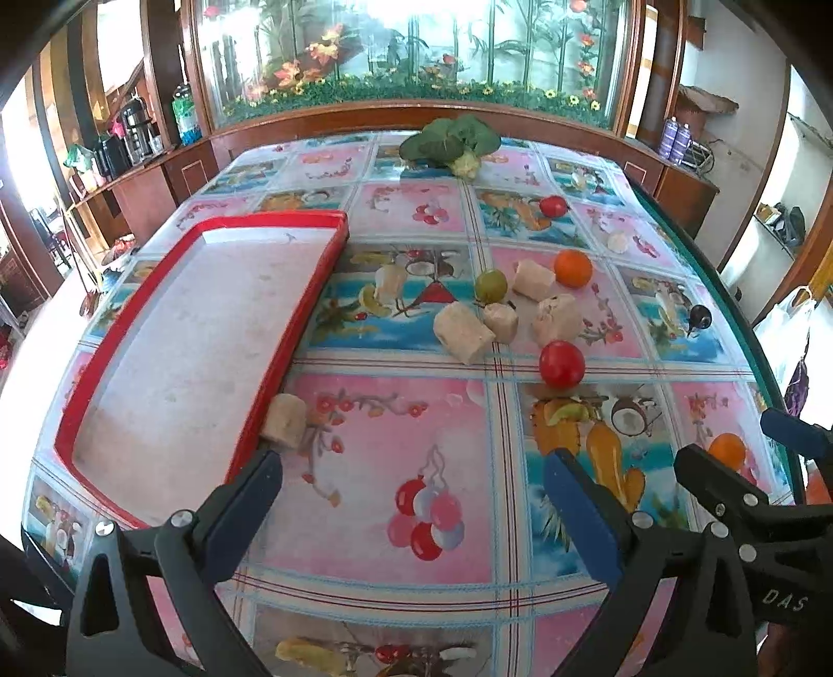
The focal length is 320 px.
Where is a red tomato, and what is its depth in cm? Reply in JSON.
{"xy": [561, 363], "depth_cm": 18.2}
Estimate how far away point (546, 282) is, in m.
0.22
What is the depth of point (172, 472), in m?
0.15
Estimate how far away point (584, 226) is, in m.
0.33
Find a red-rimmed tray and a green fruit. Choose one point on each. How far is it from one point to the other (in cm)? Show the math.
Red-rimmed tray: at (307, 291), depth ~ 20.6 cm
Green fruit: at (491, 284), depth ~ 22.8 cm
Gap in the image plane ~ 13.0 cm
Depth gap = 22.8 - 20.6 = 2.2 cm
Straight-line distance = sqrt(gap in the image plane**2 + depth gap**2) = sqrt(13.0**2 + 2.2**2) = 13.2 cm
